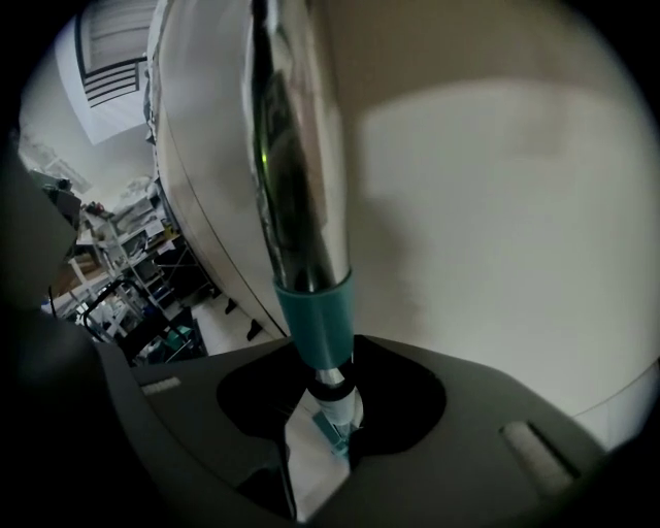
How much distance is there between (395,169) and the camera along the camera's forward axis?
0.074 metres

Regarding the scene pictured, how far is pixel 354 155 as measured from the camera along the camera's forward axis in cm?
8.2

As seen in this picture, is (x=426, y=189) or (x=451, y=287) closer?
(x=426, y=189)

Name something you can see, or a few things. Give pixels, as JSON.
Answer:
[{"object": "teal collar", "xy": [321, 315]}]

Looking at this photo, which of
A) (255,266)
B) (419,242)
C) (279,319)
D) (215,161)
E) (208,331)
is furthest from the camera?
(208,331)

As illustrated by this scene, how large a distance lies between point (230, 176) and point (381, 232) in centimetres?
20.3

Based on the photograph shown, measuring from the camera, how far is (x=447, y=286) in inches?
3.78

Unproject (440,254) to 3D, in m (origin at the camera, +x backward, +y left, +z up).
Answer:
(-0.087, -0.069, 0.005)

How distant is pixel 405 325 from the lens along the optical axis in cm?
14.7

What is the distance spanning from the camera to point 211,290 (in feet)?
5.703

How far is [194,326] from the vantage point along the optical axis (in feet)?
3.476

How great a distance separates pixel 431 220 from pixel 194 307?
8.128 ft

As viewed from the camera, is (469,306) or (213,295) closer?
(469,306)

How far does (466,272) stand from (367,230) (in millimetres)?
73

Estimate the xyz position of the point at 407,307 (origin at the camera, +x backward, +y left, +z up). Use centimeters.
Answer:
(-13.2, -7.0, -4.2)

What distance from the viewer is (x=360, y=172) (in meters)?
0.086

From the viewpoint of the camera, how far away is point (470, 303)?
0.090 meters
